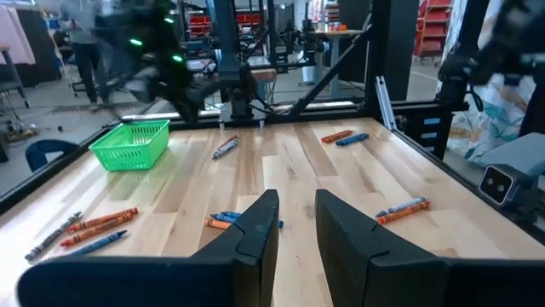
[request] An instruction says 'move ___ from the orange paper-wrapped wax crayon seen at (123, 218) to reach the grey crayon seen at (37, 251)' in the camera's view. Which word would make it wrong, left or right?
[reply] right
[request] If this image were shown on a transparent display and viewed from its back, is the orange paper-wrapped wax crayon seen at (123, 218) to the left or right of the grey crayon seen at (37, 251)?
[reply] left
